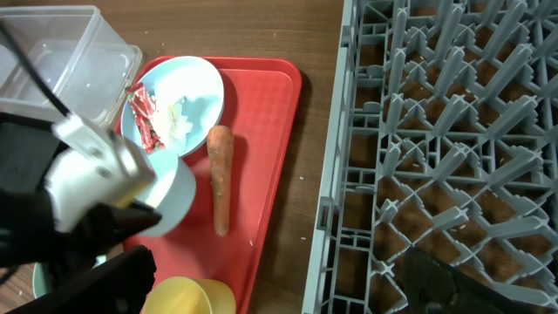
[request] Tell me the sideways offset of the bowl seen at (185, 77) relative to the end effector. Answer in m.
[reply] Around 0.154 metres to the left.
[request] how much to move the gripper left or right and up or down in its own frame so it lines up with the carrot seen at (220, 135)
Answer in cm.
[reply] You'd move 7.6 centimetres to the left and 6.0 centimetres down.
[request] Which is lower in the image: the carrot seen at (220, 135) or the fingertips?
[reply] The fingertips are lower in the image.
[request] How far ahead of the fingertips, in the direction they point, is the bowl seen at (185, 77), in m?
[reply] 0.409 metres ahead.
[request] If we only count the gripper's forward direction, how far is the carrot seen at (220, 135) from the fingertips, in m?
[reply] The carrot seen at (220, 135): 0.281 metres.
